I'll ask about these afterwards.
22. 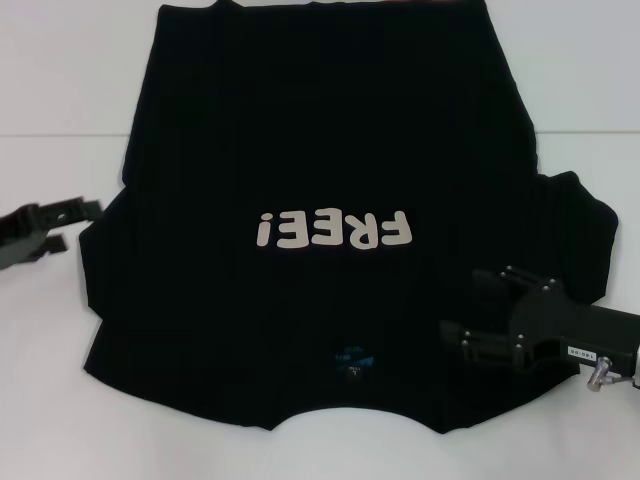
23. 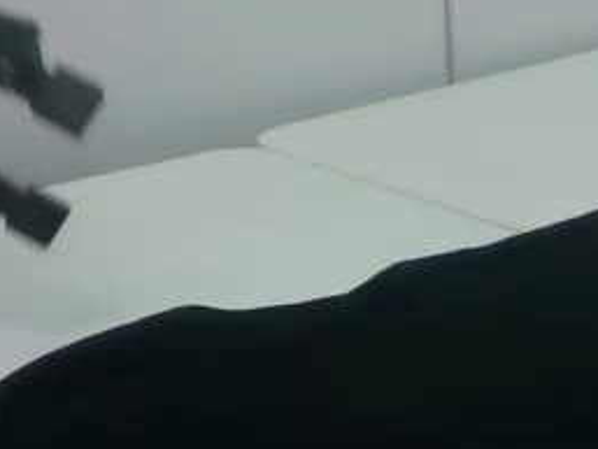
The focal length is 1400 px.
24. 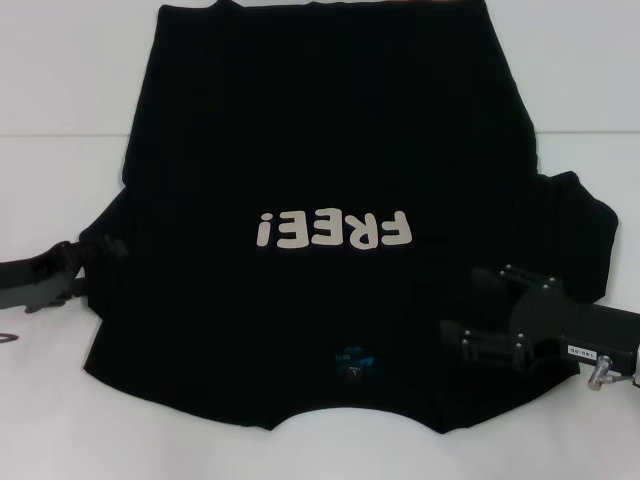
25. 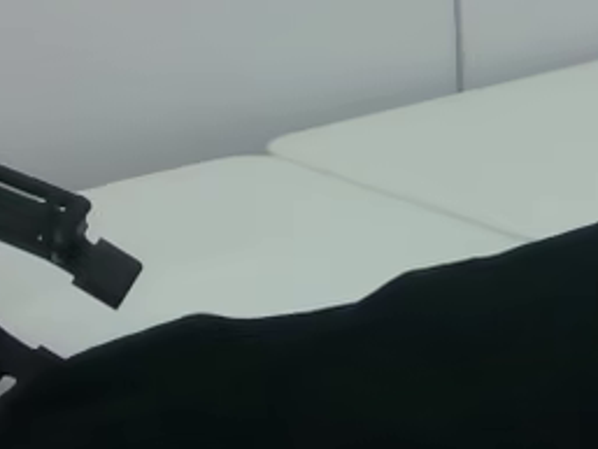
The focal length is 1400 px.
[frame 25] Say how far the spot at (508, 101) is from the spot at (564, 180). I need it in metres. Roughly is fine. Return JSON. {"result_m": 0.20}
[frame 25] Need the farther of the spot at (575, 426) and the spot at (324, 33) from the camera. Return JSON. {"result": "spot at (324, 33)"}
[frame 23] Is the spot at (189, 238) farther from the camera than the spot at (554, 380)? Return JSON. {"result": true}
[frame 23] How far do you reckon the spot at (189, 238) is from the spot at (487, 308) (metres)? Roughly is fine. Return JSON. {"result_m": 0.19}
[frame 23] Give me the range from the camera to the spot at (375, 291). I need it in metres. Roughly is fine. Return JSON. {"result_m": 0.60}
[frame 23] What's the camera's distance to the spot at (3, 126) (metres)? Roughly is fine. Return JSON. {"result_m": 0.87}
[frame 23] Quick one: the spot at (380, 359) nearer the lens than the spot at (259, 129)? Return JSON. {"result": true}
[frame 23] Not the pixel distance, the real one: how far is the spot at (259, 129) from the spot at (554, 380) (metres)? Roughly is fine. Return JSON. {"result_m": 0.48}
